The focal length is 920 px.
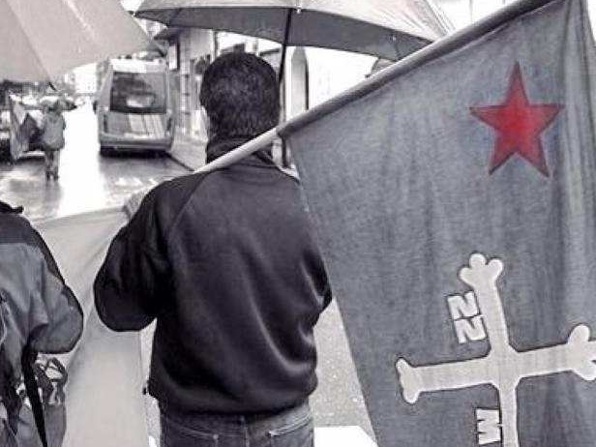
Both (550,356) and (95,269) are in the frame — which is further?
(95,269)

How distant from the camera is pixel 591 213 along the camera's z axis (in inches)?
77.1

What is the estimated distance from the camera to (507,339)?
1.96m

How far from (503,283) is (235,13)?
2.49 meters

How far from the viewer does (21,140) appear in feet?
84.2

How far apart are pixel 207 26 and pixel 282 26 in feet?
1.19

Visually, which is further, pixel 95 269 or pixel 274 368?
pixel 95 269

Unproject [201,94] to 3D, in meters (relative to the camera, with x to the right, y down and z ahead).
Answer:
(-0.26, -0.35, 2.52)

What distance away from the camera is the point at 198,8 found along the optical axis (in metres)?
3.59

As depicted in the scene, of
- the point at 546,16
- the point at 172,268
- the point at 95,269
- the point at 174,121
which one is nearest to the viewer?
the point at 546,16

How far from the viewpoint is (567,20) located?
191cm

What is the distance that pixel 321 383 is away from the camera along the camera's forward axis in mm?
6566

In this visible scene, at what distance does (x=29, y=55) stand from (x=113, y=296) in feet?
2.09

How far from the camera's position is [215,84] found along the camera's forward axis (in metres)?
2.49

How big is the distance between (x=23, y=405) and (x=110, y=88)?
26.9m

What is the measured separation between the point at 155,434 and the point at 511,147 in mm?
3943

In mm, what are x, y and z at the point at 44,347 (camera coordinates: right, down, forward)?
(-616, 303, 2217)

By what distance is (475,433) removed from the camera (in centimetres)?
201

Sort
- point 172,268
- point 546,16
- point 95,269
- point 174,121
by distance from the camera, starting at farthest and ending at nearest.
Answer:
point 174,121 → point 95,269 → point 172,268 → point 546,16

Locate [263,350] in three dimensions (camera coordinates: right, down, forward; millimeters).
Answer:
(-90, 332, 2388)

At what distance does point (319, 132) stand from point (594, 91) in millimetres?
577

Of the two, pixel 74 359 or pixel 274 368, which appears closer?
pixel 274 368

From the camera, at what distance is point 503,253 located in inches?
77.5
